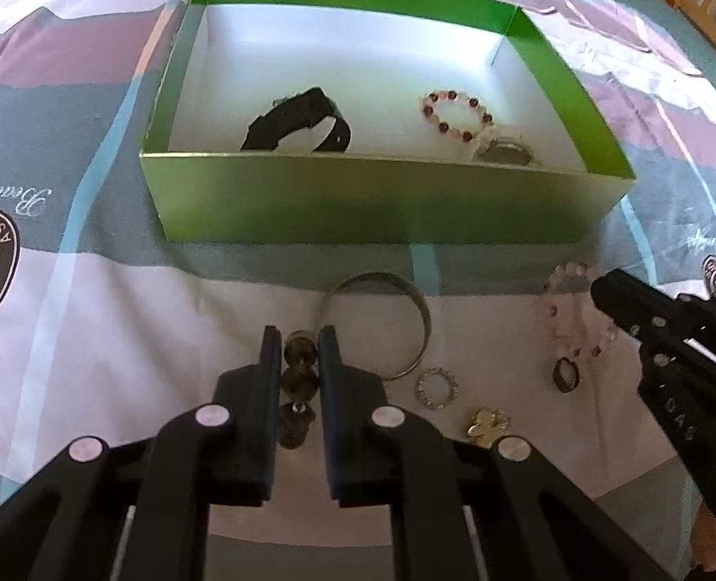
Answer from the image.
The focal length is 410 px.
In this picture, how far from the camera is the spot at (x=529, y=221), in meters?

0.231 meters

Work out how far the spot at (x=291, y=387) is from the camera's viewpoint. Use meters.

0.123 meters

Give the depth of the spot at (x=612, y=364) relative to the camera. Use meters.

0.234 meters

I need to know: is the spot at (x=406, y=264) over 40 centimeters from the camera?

nope

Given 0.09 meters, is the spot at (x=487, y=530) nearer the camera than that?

yep

